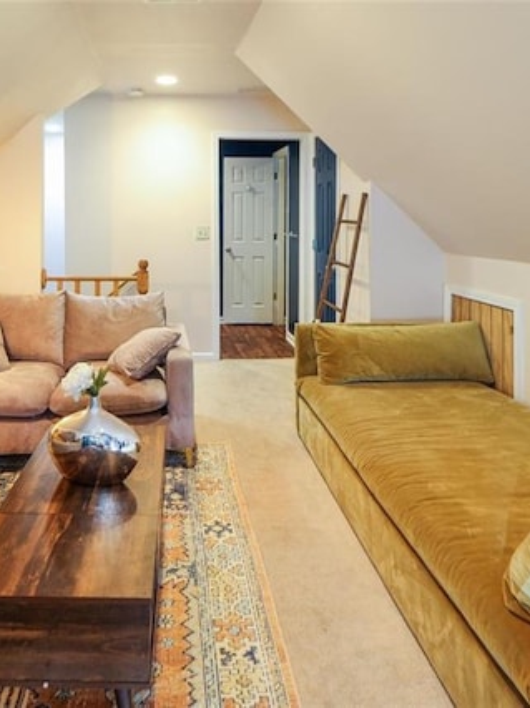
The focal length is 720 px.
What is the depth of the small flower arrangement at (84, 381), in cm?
244.0
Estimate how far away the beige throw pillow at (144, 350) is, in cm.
365.2
